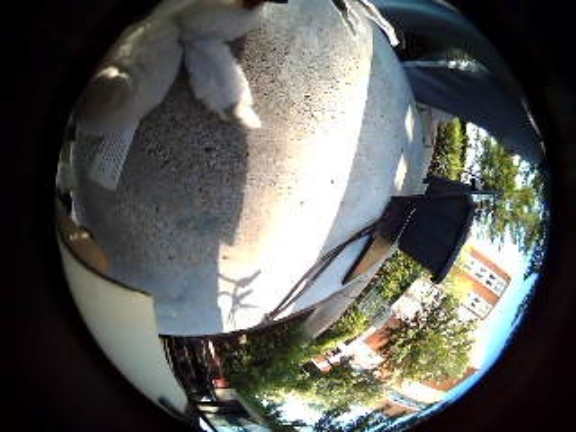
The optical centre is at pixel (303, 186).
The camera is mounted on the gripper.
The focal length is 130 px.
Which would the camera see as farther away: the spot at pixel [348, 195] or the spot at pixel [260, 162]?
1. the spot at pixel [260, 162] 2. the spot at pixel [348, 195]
2.
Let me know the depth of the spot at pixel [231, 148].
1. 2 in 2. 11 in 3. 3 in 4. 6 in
3.
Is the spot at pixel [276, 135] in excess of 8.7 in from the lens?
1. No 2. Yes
1.
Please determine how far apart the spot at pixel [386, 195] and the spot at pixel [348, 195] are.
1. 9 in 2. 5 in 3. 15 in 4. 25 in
2.
